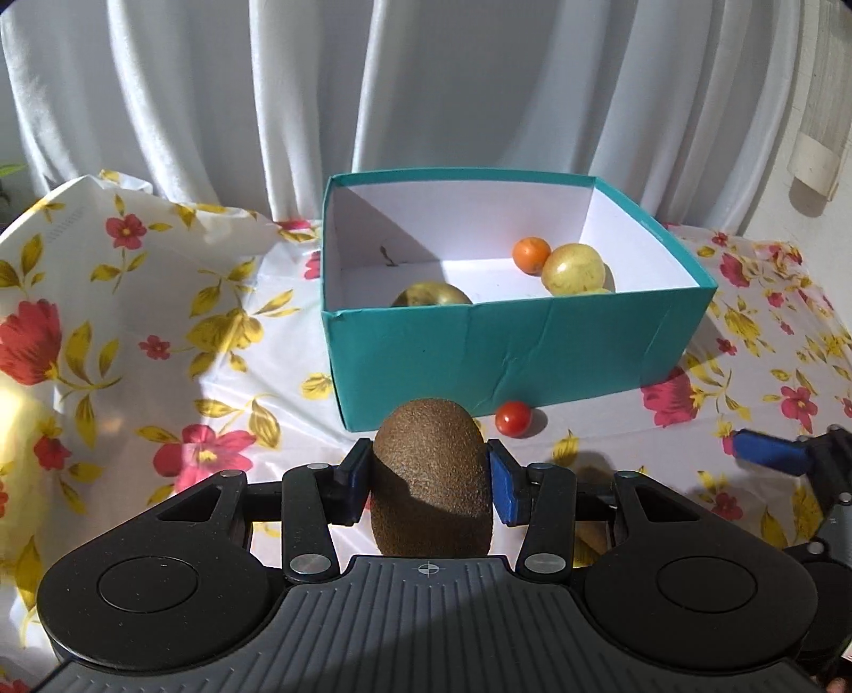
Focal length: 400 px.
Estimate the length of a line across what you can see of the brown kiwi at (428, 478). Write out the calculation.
Real size ≈ 3.8 cm
Endpoints: (372, 478), (489, 478)
Size in the image = 489 - 372 = 117 px
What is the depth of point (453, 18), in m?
0.321
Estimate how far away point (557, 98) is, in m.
0.419
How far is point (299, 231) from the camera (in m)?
0.445
